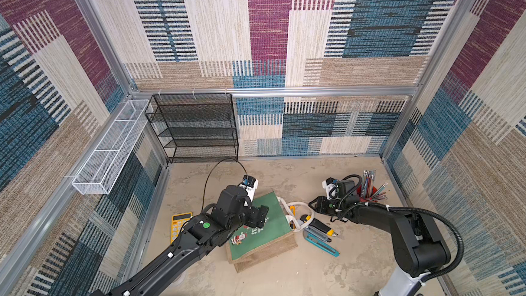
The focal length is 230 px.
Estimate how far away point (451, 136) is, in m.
0.818
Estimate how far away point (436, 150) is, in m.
0.893
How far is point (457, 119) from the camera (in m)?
0.788
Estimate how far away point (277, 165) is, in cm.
120.2
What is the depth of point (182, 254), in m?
0.474
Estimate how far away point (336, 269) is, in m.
0.865
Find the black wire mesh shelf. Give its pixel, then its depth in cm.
(189, 127), 111.4 cm
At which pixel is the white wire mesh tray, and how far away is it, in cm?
(135, 113), 93.7 cm
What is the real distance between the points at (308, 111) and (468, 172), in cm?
63.4
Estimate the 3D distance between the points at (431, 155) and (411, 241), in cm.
59.2
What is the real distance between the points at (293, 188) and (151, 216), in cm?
66.9
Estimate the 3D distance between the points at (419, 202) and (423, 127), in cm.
32.2
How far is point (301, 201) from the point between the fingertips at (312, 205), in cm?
8.0
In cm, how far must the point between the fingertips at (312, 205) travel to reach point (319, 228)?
9.8
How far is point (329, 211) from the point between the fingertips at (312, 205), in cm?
11.9
